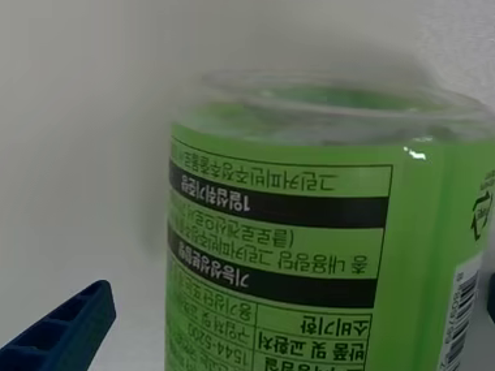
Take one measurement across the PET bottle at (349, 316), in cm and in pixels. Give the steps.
Real size ≈ 5.6 cm
Opposite edges: (165, 313), (469, 319)
Apparent size = √((469 − 165)² + (319 − 313)²) = 304 px
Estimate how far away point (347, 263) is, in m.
0.075
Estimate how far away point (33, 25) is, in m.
0.136
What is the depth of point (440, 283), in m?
0.080
